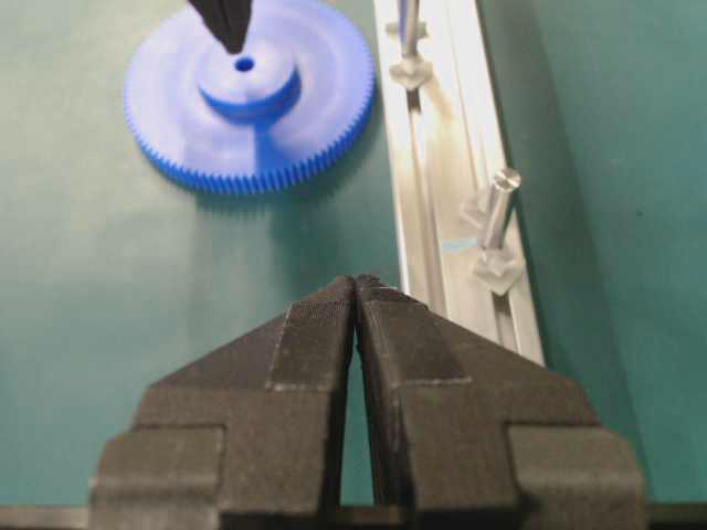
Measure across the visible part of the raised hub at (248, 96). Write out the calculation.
Physical size ≈ 14.6 cm
Opposite edges: (124, 96), (370, 96)
Size in pixels = 370 − 124 = 246 px
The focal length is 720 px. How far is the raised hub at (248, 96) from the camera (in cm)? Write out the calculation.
Depth = focal length × physical size / size in pixels = 720 × 14.6 / 246 = 42.7 cm
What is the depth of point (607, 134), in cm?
40.6
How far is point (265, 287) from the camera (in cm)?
37.3
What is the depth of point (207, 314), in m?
0.37
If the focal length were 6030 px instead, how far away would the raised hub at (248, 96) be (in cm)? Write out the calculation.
Depth = focal length × physical size / size in pixels = 6030 × 14.6 / 246 = 357.9 cm
